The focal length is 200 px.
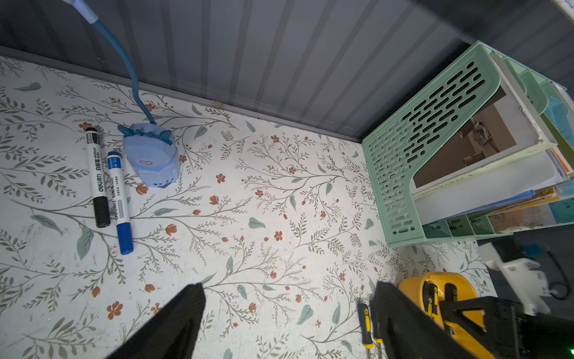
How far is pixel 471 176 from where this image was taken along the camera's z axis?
325 mm

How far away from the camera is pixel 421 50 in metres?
0.34

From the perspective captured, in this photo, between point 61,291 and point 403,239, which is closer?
point 61,291

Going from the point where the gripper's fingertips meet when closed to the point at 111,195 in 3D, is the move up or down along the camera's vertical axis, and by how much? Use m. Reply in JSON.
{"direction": "up", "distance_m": 0.029}

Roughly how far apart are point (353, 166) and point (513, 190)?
0.859 ft

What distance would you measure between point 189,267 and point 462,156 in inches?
17.66

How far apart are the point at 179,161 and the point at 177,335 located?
0.30 m

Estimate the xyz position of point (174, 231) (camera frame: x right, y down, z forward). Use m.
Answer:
(-0.166, 0.073, 0.299)

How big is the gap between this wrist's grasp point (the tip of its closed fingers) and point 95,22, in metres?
0.24

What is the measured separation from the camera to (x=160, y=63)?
0.36 meters

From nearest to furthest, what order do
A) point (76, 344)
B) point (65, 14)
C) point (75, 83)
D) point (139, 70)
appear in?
point (76, 344)
point (65, 14)
point (75, 83)
point (139, 70)

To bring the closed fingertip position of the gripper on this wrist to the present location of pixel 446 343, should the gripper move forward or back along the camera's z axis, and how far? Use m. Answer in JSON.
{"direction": "back", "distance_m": 0.036}

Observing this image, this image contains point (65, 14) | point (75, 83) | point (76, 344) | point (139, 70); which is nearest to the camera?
point (76, 344)

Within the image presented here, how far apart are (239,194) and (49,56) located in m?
0.39

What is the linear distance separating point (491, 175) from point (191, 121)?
1.667 feet

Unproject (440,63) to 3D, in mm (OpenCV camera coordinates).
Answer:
(283, -198, 369)

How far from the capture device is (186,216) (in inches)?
12.32

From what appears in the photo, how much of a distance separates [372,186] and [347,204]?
3.71 inches

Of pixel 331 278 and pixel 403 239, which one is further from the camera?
pixel 403 239

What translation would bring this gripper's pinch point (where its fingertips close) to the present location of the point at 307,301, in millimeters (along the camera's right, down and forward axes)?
(34, 138, 237)

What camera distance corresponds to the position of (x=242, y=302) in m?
0.30

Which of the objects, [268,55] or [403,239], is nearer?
[268,55]

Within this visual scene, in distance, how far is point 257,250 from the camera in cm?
33.3

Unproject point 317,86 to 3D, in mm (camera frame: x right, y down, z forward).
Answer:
(63, -176, 411)

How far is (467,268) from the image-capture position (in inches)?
19.74

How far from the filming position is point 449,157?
33.8cm

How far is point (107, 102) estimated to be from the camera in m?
0.33
